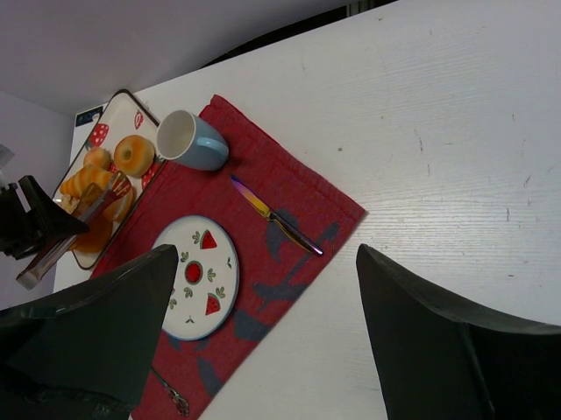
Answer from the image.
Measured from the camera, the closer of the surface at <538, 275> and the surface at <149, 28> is the surface at <538, 275>.
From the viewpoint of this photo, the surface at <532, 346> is 0.051 m away.
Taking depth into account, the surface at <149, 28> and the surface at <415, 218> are 0.554 m apart.
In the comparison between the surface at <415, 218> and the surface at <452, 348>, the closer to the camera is the surface at <452, 348>.
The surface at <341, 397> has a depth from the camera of 0.444 m.
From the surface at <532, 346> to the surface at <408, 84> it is 0.486 m.
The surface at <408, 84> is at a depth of 0.471 m.
